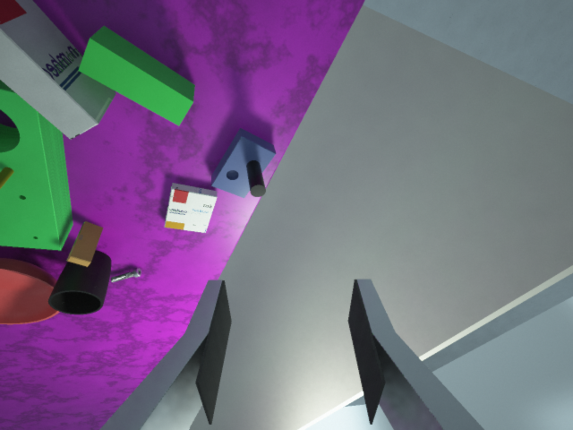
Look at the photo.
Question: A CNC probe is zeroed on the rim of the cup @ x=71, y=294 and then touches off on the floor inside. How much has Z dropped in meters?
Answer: 0.06 meters.

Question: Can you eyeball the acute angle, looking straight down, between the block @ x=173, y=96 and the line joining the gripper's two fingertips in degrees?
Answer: 41°.

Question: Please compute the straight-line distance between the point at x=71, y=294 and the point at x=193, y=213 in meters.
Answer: 0.19 meters.

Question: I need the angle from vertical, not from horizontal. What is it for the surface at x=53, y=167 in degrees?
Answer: 0°.

